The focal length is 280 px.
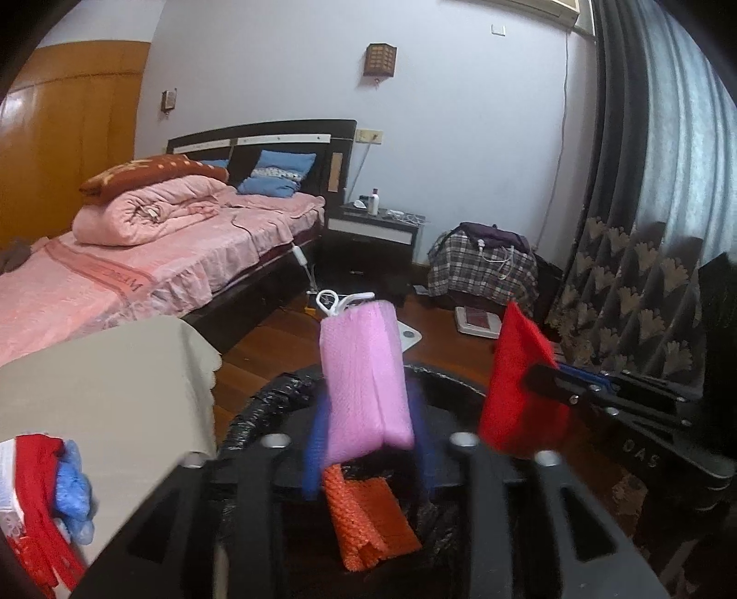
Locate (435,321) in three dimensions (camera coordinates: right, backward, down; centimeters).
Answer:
(35.3, -147.5, 3.8)

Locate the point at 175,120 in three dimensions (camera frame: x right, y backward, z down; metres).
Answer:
(-1.842, -1.722, -1.850)

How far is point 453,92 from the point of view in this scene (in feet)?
4.099

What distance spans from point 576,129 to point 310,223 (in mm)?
1755

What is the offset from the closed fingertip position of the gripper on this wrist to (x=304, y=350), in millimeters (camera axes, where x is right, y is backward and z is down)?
(-268, -1022, 118)

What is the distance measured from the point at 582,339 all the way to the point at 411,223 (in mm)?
1042

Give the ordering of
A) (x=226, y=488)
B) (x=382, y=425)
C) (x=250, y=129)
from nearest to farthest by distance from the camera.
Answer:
(x=226, y=488), (x=382, y=425), (x=250, y=129)

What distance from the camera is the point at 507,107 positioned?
3.937 feet

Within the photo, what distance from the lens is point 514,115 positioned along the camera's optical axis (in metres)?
1.212

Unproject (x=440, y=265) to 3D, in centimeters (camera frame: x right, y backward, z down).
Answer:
(38.3, -146.7, -26.0)

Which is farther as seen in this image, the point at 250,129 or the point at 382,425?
the point at 250,129

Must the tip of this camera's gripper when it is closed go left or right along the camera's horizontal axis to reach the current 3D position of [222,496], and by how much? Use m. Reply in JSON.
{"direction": "left", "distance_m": 0.041}

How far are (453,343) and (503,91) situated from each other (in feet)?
5.067

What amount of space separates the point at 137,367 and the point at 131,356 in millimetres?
31

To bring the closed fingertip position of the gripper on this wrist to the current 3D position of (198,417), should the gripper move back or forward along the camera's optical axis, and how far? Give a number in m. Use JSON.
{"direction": "forward", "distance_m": 0.140}

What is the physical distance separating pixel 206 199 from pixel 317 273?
2.479 ft

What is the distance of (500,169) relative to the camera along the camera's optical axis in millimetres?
1396

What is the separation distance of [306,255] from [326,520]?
53.78 inches

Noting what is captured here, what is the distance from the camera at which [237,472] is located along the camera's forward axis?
6.4 cm

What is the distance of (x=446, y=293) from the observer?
155.1cm

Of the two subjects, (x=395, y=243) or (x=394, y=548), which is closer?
(x=394, y=548)

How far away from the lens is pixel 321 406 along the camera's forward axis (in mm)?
96

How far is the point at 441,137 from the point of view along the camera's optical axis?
4.617 feet

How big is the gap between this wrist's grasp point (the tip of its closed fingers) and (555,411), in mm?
121

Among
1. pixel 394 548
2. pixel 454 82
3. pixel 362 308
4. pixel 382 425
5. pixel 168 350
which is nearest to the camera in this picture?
pixel 382 425

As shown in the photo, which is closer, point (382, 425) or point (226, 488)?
point (226, 488)

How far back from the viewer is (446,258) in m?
1.440
